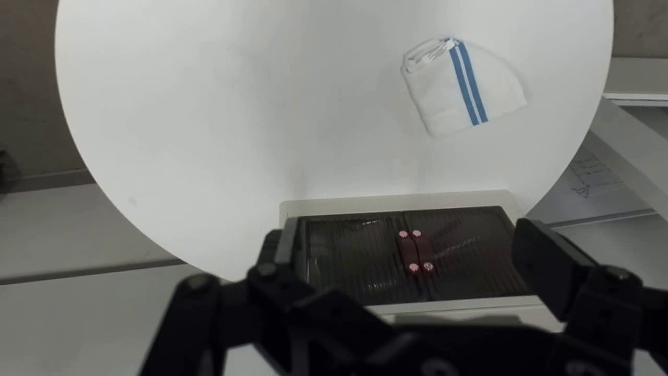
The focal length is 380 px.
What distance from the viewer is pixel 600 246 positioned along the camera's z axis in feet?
3.48

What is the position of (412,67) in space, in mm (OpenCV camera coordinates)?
(124, -190, 601)

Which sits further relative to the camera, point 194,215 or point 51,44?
point 51,44

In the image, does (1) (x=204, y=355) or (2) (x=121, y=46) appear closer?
(1) (x=204, y=355)

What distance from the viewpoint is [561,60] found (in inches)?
24.84

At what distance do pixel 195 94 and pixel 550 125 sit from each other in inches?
24.95

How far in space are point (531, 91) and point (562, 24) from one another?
0.11 m

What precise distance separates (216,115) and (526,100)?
54.2 cm

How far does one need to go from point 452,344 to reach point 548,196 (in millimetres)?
1295

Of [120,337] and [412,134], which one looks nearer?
[412,134]

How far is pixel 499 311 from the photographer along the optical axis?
1.859ft

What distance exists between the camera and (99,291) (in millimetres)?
1101

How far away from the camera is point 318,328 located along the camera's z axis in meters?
0.09

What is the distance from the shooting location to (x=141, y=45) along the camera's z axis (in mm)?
582

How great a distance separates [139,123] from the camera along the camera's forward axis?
2.169ft

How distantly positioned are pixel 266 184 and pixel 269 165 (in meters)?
0.04

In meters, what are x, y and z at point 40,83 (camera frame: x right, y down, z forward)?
(-1.080, -0.385, 1.411)

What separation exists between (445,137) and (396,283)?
285 millimetres

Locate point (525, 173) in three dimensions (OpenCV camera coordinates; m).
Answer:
(0.388, -0.030, 0.776)

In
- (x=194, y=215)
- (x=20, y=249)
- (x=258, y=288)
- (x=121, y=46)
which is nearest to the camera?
(x=258, y=288)

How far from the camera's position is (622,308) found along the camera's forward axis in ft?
0.30

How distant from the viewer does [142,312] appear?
40.68 inches

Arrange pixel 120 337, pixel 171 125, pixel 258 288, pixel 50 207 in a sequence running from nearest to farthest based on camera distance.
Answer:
1. pixel 258 288
2. pixel 171 125
3. pixel 120 337
4. pixel 50 207
